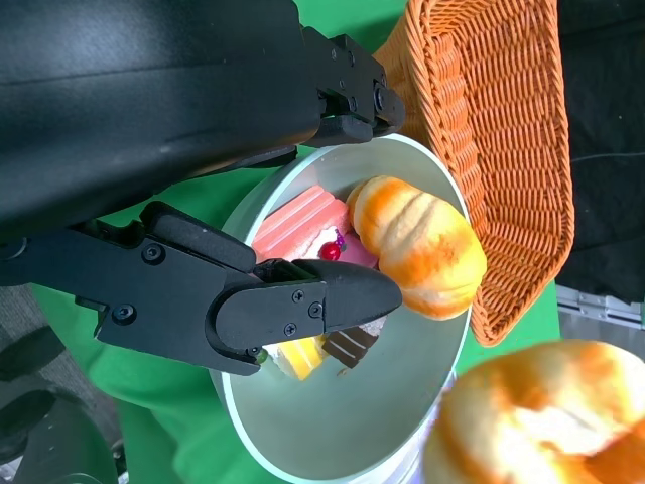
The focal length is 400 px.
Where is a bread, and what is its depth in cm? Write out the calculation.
Position in the image: (424, 244)
Endpoints: (374, 178), (468, 305)
Apparent span = √((468 − 374)² + (305 − 178)²) = 158 px
Actual span ≈ 9.5 cm
Distance = focal length × actual span / apparent span = 400 × 9.5 / 158 = 24.1 cm
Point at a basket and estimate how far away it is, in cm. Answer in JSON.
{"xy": [474, 66], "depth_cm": 38.2}
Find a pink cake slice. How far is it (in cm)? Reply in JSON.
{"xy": [287, 232], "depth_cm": 23.7}
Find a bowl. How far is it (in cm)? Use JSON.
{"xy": [337, 426], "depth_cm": 26.3}
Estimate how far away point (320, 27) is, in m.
0.290
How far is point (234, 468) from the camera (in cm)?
29.2
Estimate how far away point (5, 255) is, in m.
0.077
